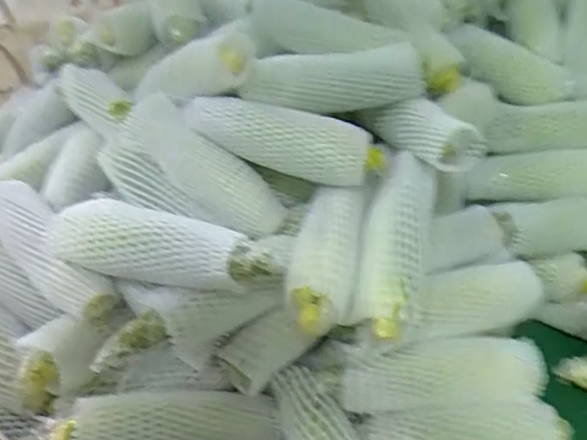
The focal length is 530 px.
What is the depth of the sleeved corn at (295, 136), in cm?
59.8
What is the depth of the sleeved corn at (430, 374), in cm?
55.5
